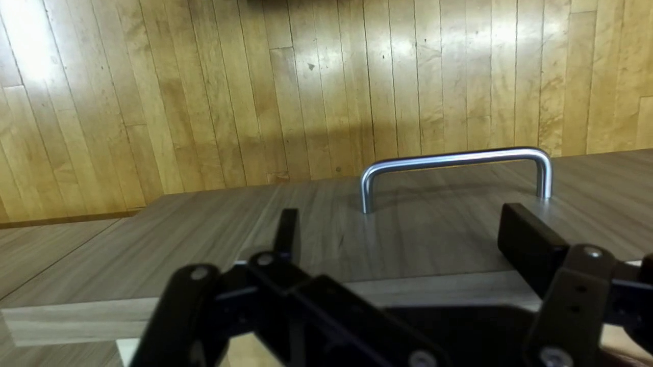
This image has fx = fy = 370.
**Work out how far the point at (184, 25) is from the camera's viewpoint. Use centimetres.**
87.3 centimetres

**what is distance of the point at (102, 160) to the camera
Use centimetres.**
95.7 centimetres

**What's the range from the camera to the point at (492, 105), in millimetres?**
891 millimetres

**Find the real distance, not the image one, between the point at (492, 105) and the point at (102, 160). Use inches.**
38.5 inches

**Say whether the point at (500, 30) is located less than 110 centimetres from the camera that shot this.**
yes

